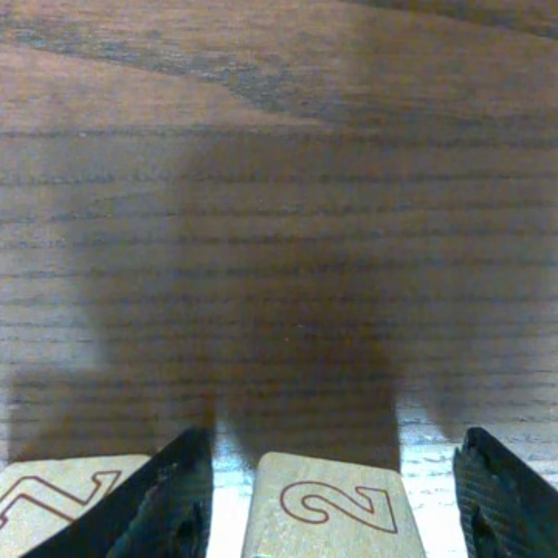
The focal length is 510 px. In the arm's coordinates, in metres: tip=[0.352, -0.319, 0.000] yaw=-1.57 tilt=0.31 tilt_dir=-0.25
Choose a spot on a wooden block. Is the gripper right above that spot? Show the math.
Wooden block: at (332, 510)
Going straight down, the gripper lands at: (326, 457)
Offset right in the image ≈ 0.000 m
Offset up in the image ≈ -0.004 m
Image right, in the arm's axes = (cos(yaw), sin(yaw)) = (cos(-1.57), sin(-1.57)) = (0.001, -1.000)
Image up, in the arm's axes = (-sin(yaw), cos(yaw)) = (1.000, 0.001)
Move = offset right * image right + offset up * image up = 0.000 * (0.001, -1.000) + (-0.004) * (1.000, 0.001) = (-0.004, 0.000) m
Target = tip + move = (0.352, -0.319) + (-0.004, 0.000) = (0.348, -0.319) m
Length of the move = sqrt((-0.004)^2 + 0.000^2) = 0.004 m
Lined up (within 0.02 m)? 0.004 < 0.02, so yes
